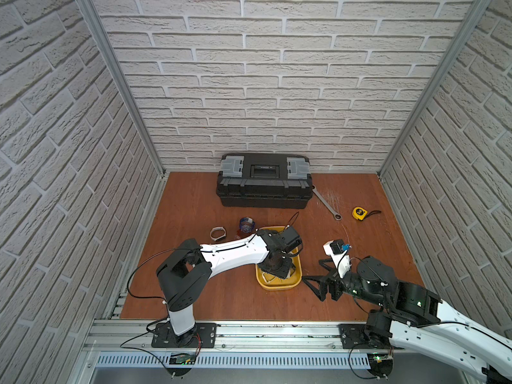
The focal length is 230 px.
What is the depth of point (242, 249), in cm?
54.9
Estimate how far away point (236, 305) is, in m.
0.821
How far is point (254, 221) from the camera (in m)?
1.023
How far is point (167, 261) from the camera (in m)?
0.493
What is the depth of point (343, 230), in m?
1.016
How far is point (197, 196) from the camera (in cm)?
112.6
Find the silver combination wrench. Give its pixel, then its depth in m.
(337, 216), 1.054 m
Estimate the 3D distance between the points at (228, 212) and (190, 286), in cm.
62.8
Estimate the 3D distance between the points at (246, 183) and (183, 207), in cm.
34.6
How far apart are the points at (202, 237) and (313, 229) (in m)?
0.483
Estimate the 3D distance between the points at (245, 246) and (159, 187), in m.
0.848
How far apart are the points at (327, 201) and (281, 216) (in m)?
0.239
